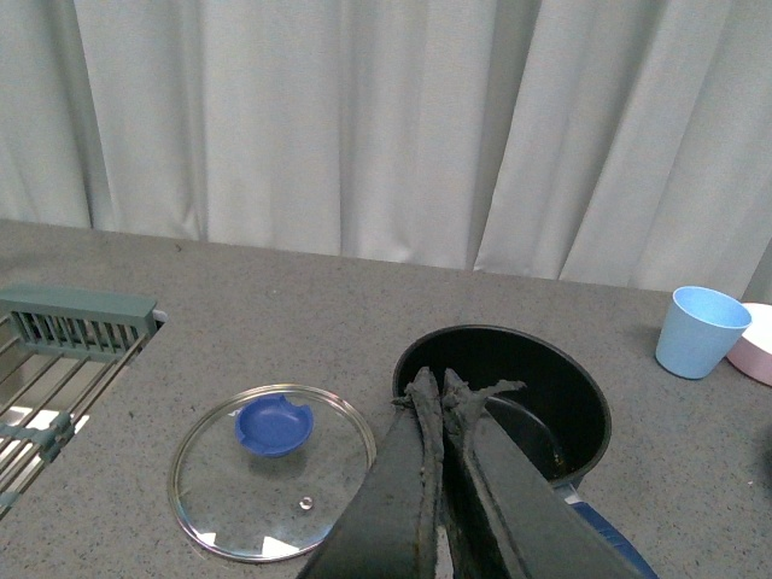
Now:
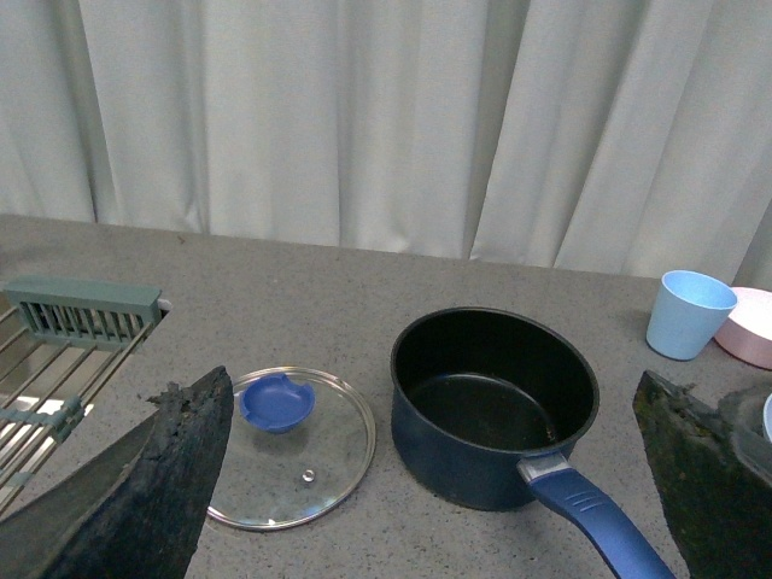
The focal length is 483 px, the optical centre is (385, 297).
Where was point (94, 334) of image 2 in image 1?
[88, 345]
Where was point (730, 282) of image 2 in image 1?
[740, 297]
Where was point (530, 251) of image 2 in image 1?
[535, 262]
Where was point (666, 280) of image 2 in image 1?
[677, 296]
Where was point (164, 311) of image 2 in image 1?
[159, 323]
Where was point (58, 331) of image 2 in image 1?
[50, 341]
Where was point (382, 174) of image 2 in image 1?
[385, 182]
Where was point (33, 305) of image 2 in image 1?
[24, 315]
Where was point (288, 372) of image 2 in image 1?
[286, 390]
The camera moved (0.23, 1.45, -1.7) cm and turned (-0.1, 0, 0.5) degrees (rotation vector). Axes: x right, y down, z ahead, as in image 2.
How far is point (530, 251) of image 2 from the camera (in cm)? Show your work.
In image 1: (535, 262)
Lens distortion: small
With the camera's turn undone = (535, 262) rotated by (0.1, 0, -0.5) degrees = (535, 260)
Disparity in y = 260 - 251 = 9 px, too small to triangulate
Depth by eye ≈ 71.2 cm
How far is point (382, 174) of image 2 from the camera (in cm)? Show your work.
In image 1: (385, 182)
Lens distortion: small
With the camera's turn undone = (385, 182) rotated by (0.1, 0, -0.5) degrees = (384, 181)
Disparity in y = 181 - 174 = 7 px, too small to triangulate
Depth by eye ≈ 66.7 cm
